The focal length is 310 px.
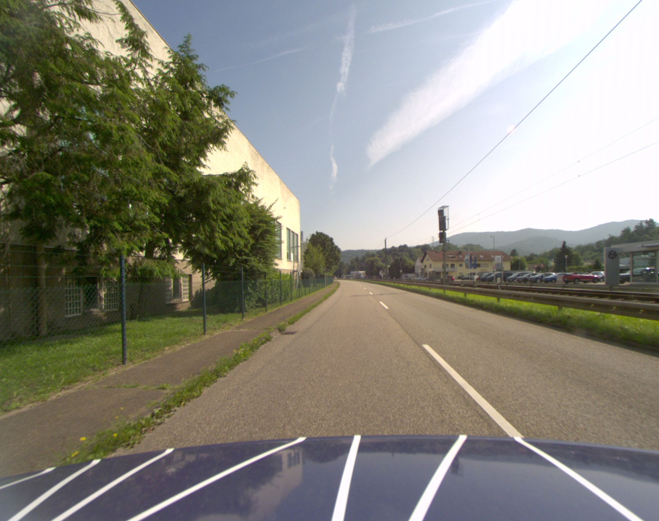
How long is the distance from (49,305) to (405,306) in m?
13.1

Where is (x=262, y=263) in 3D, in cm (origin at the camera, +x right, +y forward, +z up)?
(-269, 1328, -14)

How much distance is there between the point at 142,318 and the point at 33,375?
19.6 ft

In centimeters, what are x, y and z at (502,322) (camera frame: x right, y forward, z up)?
(559, 945, -197)

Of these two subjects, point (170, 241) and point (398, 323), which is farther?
point (398, 323)

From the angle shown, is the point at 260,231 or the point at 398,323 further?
the point at 260,231

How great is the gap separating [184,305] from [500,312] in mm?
14343

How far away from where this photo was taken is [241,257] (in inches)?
506

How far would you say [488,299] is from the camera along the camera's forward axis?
49.1 feet

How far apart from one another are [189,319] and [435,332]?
29.3ft

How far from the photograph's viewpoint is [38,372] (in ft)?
17.8

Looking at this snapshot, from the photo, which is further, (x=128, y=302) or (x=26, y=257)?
(x=128, y=302)

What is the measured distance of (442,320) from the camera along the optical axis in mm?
10382

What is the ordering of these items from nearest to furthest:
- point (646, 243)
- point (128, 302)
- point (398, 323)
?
point (398, 323)
point (128, 302)
point (646, 243)

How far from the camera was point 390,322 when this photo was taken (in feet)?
34.8

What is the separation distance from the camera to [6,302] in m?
8.49

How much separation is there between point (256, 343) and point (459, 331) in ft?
17.8

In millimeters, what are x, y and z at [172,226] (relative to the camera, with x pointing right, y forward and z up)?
(-4037, 8649, 862)

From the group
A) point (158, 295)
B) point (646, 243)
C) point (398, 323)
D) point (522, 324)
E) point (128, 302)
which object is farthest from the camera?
point (646, 243)

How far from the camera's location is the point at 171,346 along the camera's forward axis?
7330 millimetres

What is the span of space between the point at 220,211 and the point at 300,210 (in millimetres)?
36906

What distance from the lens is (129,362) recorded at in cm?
614

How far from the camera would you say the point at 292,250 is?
1572 inches
